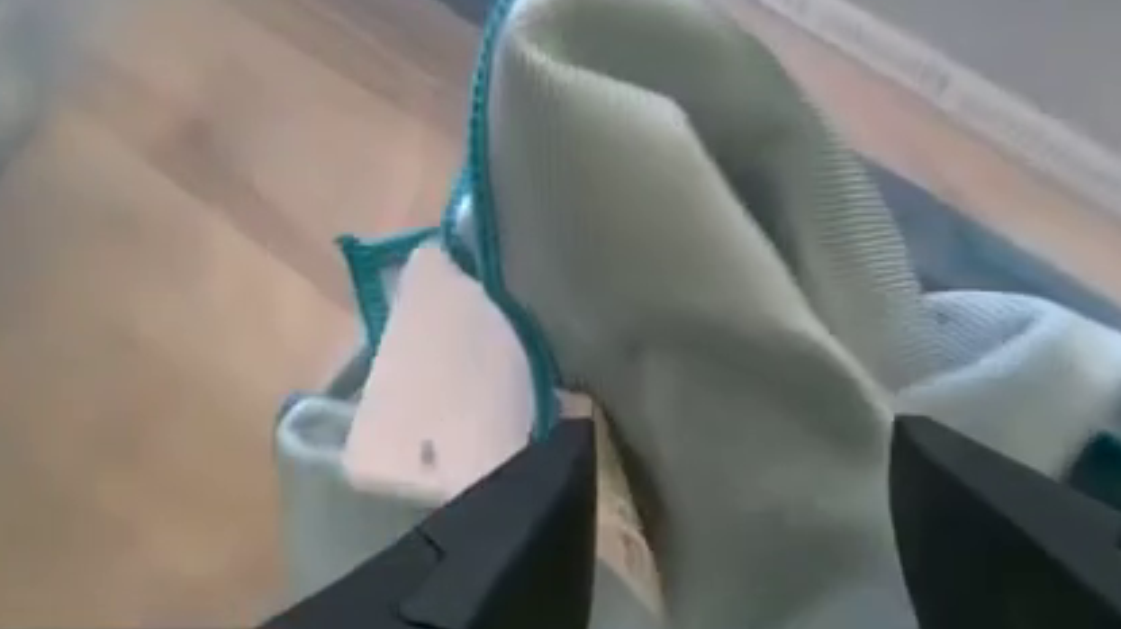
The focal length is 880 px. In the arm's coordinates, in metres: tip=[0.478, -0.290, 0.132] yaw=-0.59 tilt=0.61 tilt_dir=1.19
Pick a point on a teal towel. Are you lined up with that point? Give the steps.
Teal towel: pixel (698, 330)
Spot straight below the gripper: (762, 458)
Error right in the image ≈ -0.008 m
Error up in the image ≈ 0.017 m
Image right, in the arm's axes = (cos(yaw), sin(yaw)) = (cos(-0.59), sin(-0.59)) = (0.831, -0.556)
Image up, in the arm's axes = (-sin(yaw), cos(yaw)) = (0.556, 0.831)
Move = error right × image right + error up × image up = -0.008 × (0.831, -0.556) + 0.017 × (0.556, 0.831) = (0.003, 0.019) m
Target = tip + move = (0.478, -0.290) + (0.003, 0.019) = (0.481, -0.271) m
Distance to move = √(0.003² + 0.019²) = 0.019 m
Lined up (within 0.02 m)? 0.019 < 0.02, so yes
